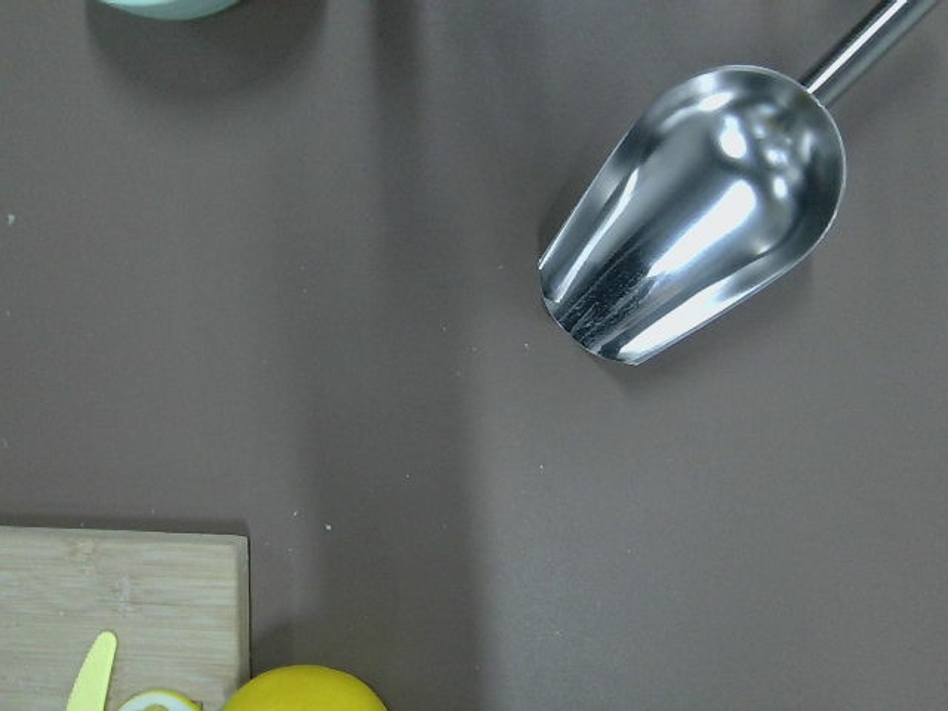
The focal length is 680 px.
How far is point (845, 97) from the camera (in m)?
0.337
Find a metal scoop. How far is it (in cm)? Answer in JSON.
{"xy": [696, 214], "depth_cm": 32.1}
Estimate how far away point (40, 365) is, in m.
0.383
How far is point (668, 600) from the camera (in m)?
0.351
